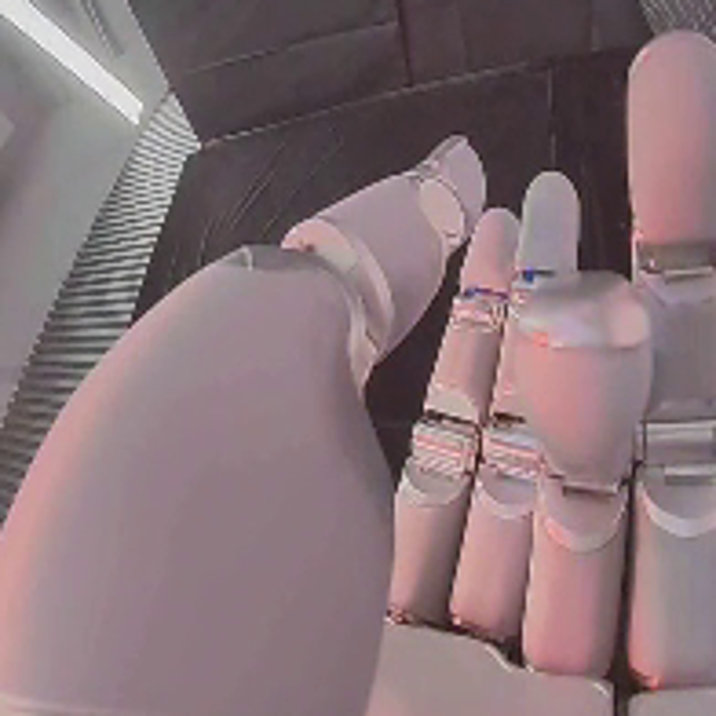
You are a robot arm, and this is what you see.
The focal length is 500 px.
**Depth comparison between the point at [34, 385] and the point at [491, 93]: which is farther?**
the point at [34, 385]

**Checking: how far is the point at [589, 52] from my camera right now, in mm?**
1147 mm

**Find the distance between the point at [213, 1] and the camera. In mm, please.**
1177 mm

